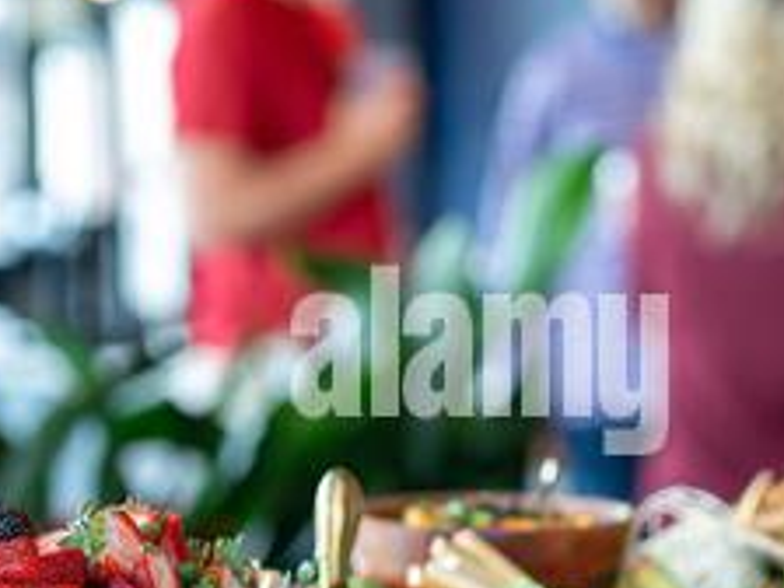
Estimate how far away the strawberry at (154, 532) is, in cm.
369.9
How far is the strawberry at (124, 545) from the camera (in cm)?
361.7
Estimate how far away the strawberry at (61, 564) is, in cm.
357.7
